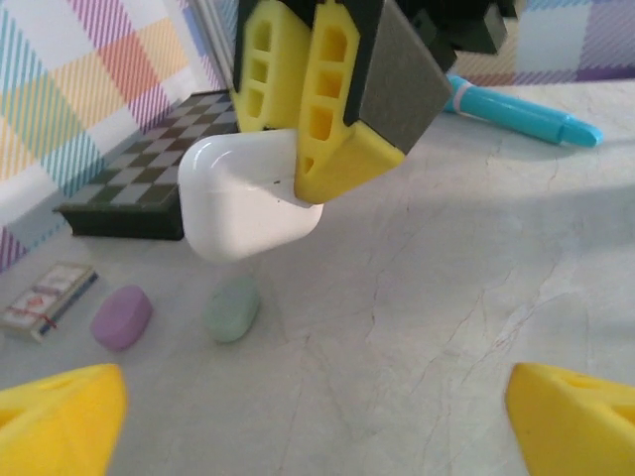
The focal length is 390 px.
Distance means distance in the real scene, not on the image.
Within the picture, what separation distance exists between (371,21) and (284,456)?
0.24m

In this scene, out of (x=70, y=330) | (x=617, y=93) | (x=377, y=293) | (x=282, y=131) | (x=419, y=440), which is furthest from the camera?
(x=617, y=93)

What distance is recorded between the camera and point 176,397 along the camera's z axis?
29.4 cm

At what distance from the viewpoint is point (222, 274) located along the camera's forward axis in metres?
0.39

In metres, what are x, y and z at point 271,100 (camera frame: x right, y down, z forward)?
(-0.015, -0.051, 0.142)

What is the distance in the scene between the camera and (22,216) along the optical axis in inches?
20.78

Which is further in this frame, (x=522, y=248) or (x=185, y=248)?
(x=185, y=248)

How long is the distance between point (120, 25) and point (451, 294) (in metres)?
0.66

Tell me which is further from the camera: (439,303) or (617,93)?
(617,93)

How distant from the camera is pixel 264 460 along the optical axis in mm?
245

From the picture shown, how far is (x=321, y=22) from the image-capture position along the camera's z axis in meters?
0.12

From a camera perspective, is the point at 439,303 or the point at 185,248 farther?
the point at 185,248

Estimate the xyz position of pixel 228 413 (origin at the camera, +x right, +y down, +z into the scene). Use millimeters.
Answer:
(-59, 123, 275)

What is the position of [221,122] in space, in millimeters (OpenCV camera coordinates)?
(-137, -177, 589)

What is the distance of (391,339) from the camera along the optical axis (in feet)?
0.95

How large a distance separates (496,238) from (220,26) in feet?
2.29

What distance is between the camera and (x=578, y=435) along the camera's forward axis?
7.0 cm

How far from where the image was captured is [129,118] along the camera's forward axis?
2.162ft

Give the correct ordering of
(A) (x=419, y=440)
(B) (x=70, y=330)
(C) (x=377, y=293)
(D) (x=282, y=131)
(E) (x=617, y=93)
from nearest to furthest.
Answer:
(D) (x=282, y=131), (A) (x=419, y=440), (C) (x=377, y=293), (B) (x=70, y=330), (E) (x=617, y=93)

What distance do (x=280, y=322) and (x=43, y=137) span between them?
0.47 m

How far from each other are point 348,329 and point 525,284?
14.2cm

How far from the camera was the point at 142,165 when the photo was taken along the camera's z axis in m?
0.53

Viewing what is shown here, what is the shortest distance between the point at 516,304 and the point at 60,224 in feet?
1.97
